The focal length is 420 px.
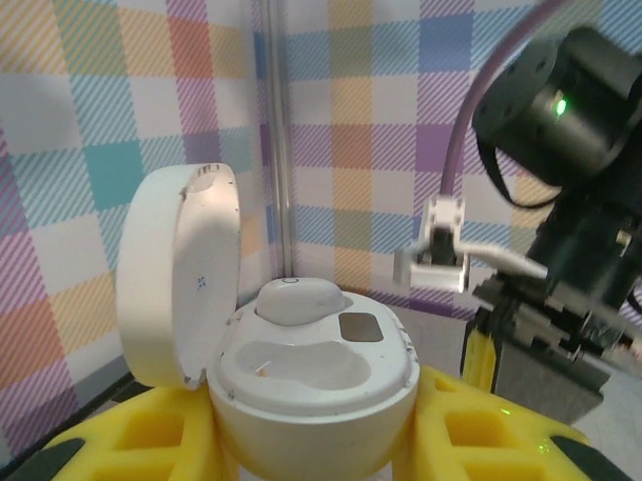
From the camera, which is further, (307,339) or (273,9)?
(273,9)

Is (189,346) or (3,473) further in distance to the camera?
(3,473)

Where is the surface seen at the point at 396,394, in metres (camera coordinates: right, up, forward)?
(0.012, -0.024, 0.065)

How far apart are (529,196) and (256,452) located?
753mm

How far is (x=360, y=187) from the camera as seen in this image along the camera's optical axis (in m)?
0.858

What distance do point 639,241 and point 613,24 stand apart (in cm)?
54.6

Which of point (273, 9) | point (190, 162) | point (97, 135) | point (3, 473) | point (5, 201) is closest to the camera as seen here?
point (3, 473)

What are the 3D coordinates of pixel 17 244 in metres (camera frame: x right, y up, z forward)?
(-0.357, -0.005, 0.474)

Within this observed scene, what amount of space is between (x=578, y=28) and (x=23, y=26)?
54.1 cm

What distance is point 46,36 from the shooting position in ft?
1.556

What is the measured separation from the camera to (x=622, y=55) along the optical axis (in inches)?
8.17

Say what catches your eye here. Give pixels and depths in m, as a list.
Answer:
- open white charging case [316,379]: 0.068 m

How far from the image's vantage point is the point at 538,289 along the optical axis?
0.218 m

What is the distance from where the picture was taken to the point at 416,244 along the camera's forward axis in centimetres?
24.0

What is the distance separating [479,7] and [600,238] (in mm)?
586

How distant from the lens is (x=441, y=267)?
0.235 metres

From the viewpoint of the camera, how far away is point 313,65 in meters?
0.826

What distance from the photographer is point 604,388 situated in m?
0.568
